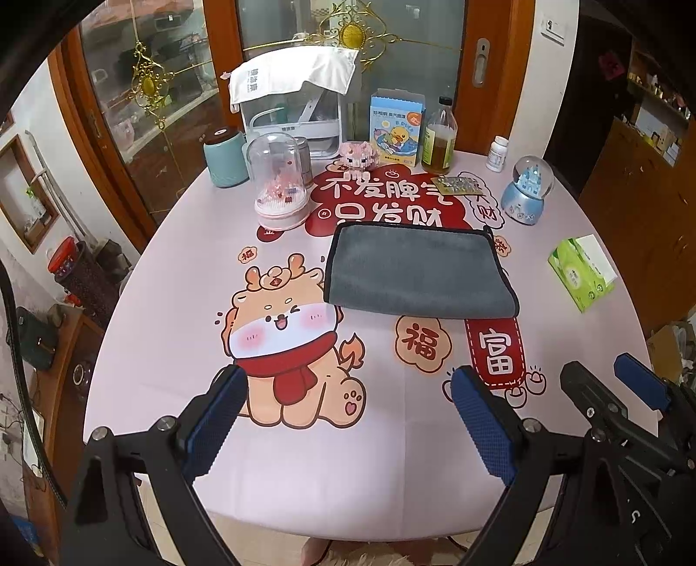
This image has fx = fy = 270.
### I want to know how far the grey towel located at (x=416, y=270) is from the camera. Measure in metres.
0.408 m.

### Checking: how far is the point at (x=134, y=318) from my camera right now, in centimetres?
38.0 cm.

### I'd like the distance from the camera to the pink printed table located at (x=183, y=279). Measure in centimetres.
Roughly 42.4 cm.

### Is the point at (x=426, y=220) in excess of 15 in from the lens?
Yep

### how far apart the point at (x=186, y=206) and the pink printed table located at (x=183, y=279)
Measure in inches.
Looks like 9.8 in.

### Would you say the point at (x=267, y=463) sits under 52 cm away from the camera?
Yep

